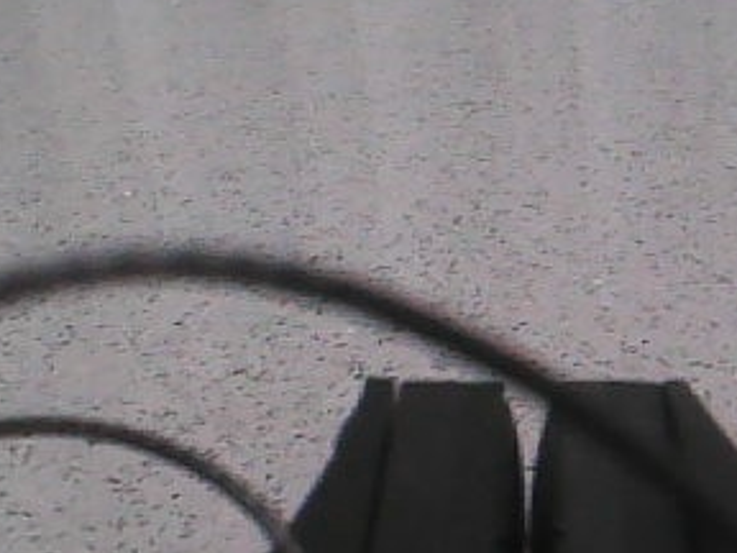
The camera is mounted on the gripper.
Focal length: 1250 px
Relative to the camera, the point at [193, 162] is deeper than the point at [282, 551] by 34 cm.
Relative to the camera, the point at [589, 308] is deeper than the point at [561, 490] by 21 cm.
Relative to the camera, the point at [497, 124] is deeper than the point at [310, 285] by 12 cm.
In camera coordinates, the point at [710, 328] has a depth of 30 cm.
